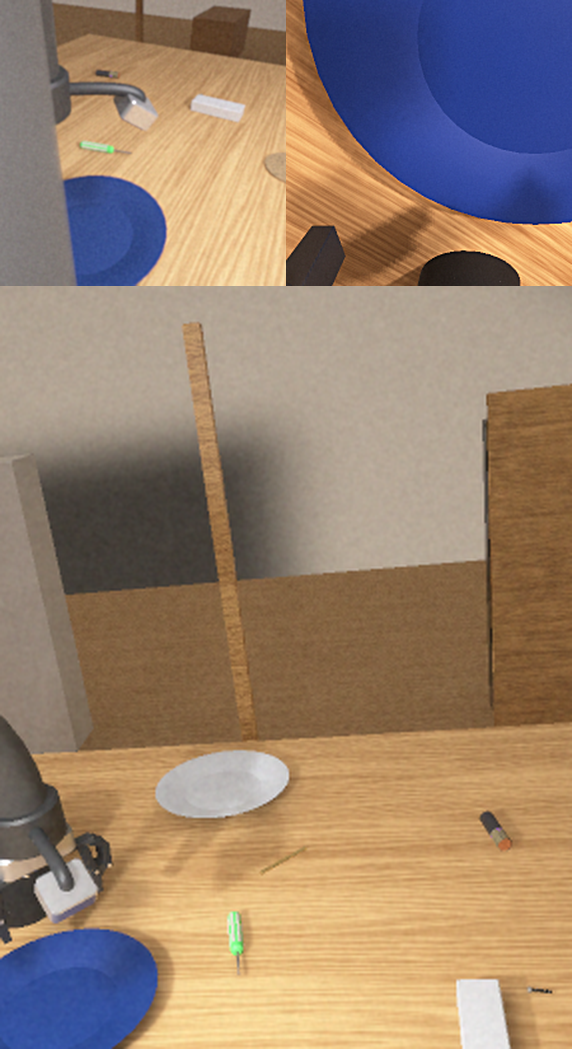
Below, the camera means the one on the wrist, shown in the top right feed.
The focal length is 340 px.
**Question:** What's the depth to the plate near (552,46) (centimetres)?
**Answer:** 15.3 centimetres

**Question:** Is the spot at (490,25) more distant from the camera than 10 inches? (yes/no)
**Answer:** No

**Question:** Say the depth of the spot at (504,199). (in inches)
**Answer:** 7.9 inches

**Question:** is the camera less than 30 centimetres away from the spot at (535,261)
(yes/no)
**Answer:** Yes

